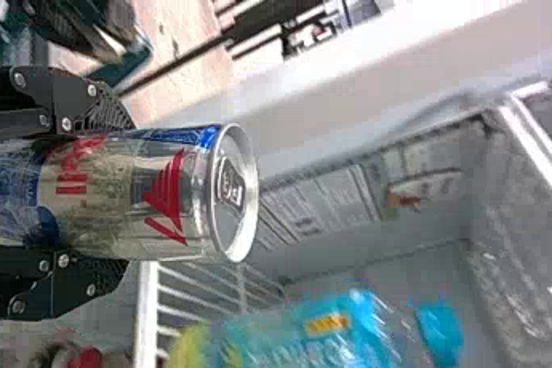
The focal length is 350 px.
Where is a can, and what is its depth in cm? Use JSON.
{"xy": [141, 194], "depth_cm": 12.0}
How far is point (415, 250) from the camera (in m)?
0.500
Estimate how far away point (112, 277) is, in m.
0.153
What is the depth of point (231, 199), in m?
0.134
